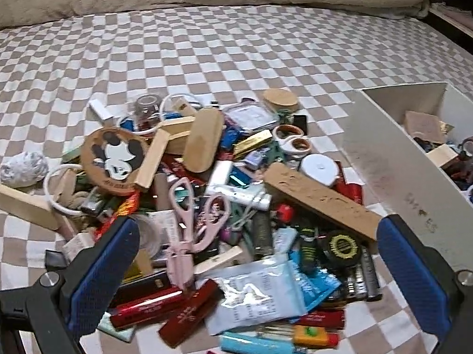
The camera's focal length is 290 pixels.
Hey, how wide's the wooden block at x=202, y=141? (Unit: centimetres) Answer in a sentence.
The true width of the wooden block at x=202, y=141 is 4.0 centimetres.
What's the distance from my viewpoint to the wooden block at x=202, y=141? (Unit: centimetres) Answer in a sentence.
Along the camera's viewing axis, the wooden block at x=202, y=141 is 35.9 centimetres out.
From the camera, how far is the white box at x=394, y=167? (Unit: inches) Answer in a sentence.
The z-distance from the camera to the white box at x=394, y=167 is 13.6 inches.
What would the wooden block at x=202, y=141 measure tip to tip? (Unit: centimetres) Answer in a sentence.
Tip to tip, the wooden block at x=202, y=141 measures about 8.5 centimetres.
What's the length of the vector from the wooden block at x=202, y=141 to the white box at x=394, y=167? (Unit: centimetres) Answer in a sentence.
The wooden block at x=202, y=141 and the white box at x=394, y=167 sit about 25.2 centimetres from each other.
